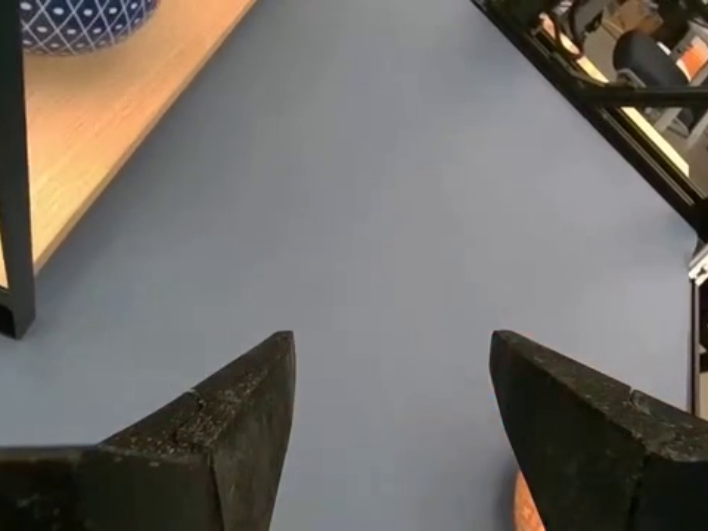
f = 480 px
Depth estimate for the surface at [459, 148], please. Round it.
46 cm
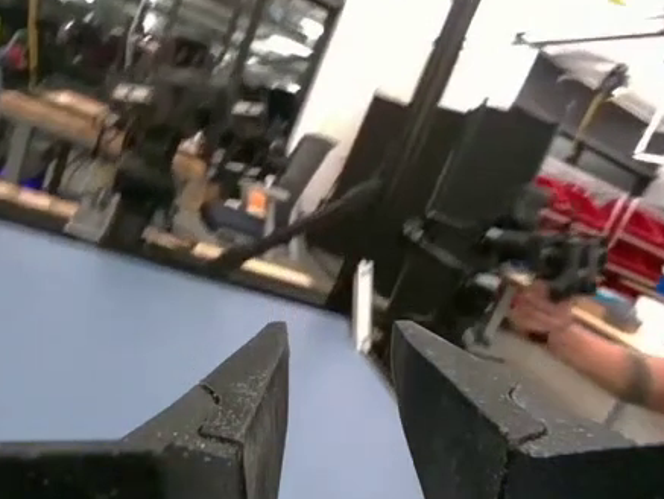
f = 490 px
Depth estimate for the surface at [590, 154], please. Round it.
472 cm
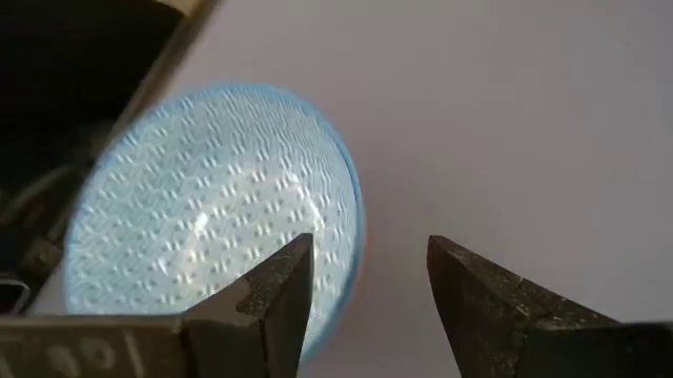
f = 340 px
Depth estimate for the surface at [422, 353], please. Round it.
16 cm
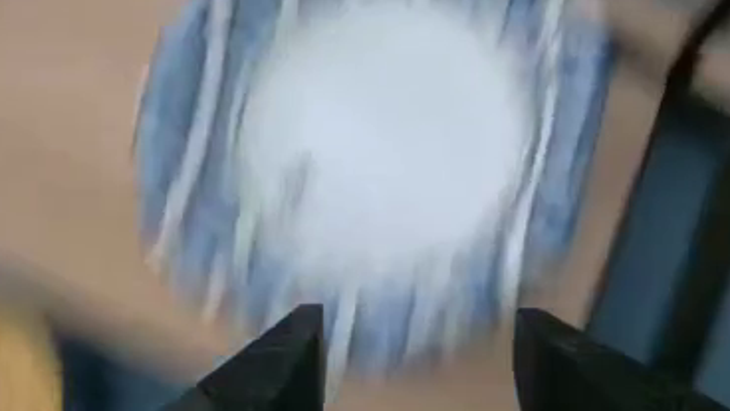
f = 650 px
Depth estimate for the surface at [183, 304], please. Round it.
32 cm
